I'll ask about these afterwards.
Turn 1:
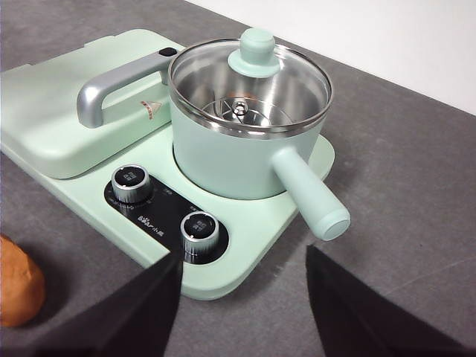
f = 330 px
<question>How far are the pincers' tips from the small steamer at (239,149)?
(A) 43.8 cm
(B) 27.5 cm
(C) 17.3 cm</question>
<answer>(C)</answer>
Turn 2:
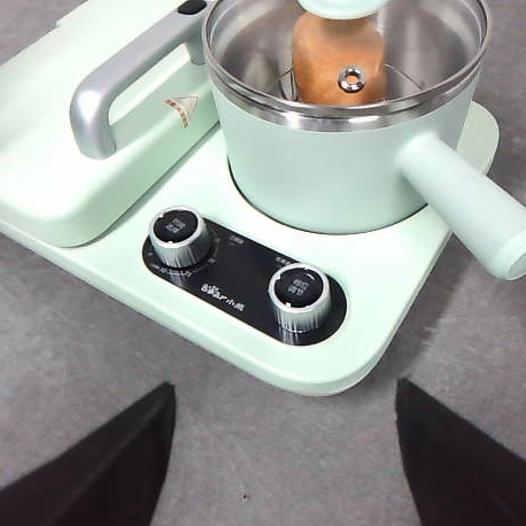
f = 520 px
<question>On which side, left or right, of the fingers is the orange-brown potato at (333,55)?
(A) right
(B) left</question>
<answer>(A)</answer>
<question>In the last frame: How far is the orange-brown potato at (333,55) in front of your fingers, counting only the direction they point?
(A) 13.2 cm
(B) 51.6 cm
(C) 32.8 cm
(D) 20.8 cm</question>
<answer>(D)</answer>
